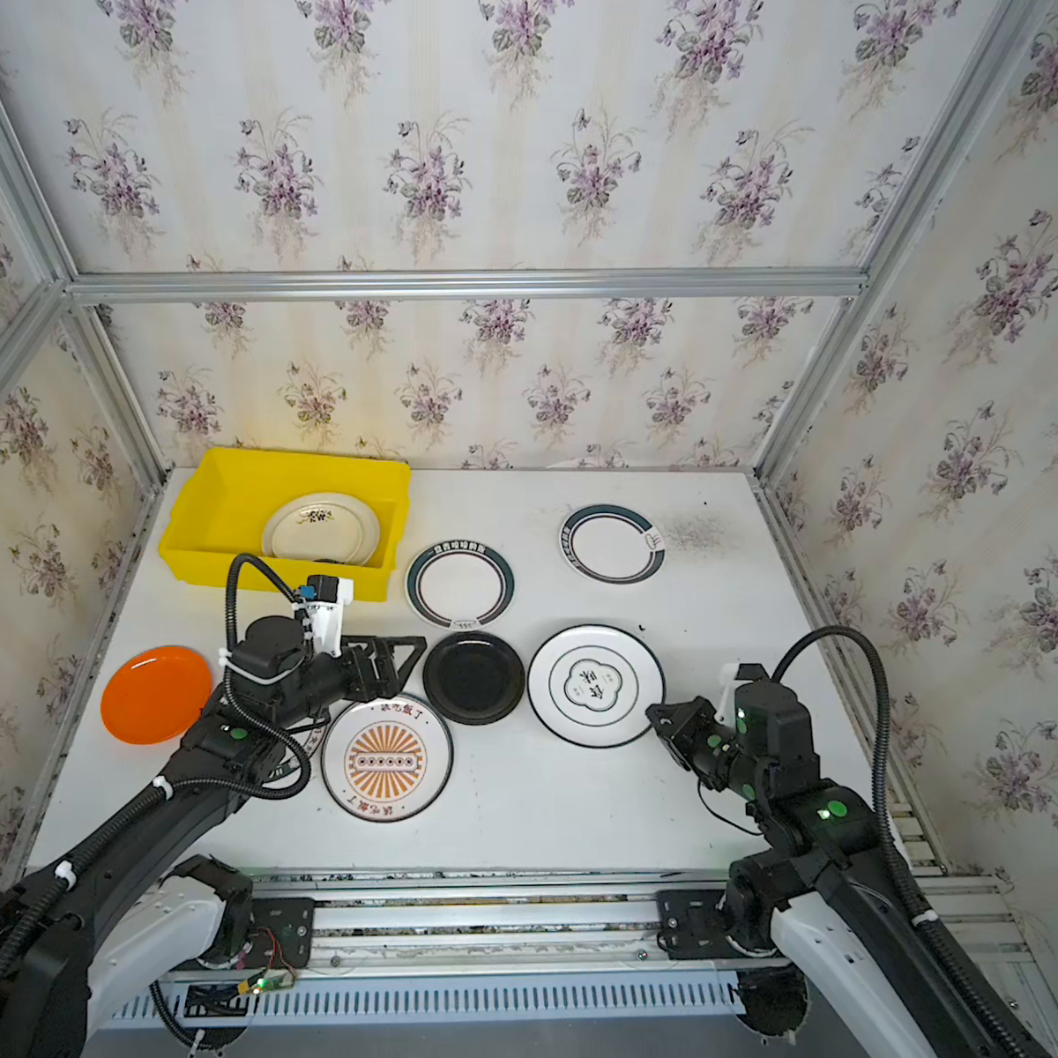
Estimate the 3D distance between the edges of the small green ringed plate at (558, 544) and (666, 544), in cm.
18.9
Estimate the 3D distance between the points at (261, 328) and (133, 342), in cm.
22.6
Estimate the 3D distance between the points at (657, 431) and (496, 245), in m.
0.479
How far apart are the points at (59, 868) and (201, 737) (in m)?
0.173
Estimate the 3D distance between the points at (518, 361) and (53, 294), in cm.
72.0
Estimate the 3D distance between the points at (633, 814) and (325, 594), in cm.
49.7
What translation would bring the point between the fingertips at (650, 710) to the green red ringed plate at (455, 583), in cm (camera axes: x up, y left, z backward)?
14.4, 24.5, -24.4
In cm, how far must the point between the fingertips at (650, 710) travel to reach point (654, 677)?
4.5
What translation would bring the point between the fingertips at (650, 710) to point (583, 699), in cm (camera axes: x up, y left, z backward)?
0.6, 7.9, -3.0
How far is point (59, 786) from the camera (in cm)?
85.6
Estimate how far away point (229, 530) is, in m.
1.117
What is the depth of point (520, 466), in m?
1.281
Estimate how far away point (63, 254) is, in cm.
92.7
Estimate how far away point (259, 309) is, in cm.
107.2
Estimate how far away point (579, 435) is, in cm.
124.0
